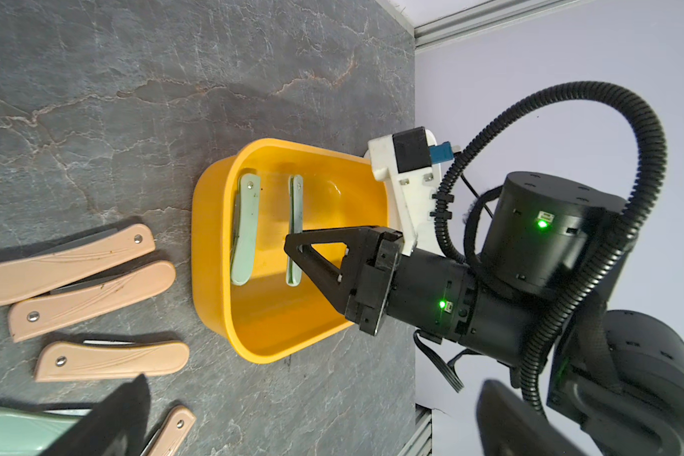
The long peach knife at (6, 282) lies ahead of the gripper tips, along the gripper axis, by 8.8 centimeters.
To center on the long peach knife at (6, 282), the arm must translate left.
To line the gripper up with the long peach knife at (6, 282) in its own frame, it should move 16.5 centimeters left and 3.0 centimeters down.
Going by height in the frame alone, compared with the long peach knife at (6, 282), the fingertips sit lower.
